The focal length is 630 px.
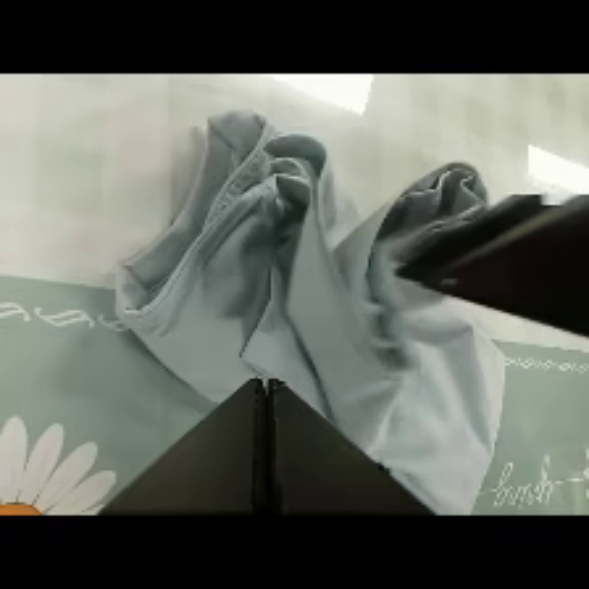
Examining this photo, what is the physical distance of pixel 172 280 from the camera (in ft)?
1.239

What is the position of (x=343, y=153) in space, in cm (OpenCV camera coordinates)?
(5.3, -11.7, 48.8)

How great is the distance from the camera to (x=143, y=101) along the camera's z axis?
385mm

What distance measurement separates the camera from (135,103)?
15.00 inches

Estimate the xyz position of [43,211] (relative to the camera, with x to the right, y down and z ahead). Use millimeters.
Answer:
(-124, -50, 339)

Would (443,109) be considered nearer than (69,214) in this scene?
No

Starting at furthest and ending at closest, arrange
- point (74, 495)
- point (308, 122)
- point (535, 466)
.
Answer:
point (535, 466), point (308, 122), point (74, 495)

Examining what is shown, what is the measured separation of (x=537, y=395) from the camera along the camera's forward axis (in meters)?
0.614

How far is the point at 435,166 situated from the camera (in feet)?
1.829

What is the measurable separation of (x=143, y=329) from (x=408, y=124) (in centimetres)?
31.1

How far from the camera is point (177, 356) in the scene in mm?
378

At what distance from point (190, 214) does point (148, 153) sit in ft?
0.144

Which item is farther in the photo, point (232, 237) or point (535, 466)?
point (535, 466)

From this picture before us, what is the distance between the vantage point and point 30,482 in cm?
31.8

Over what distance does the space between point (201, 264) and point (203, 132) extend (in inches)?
3.49

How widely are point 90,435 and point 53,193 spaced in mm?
133

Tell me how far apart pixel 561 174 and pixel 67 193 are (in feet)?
1.838

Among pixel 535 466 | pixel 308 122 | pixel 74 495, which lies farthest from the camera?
pixel 535 466

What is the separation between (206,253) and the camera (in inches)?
15.43

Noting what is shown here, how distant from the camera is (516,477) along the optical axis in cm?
57.7

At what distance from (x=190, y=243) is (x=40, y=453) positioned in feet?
0.489

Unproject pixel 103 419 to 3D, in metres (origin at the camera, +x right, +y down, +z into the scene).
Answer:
(-0.093, 0.063, 0.346)

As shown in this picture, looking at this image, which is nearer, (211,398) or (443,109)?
(211,398)
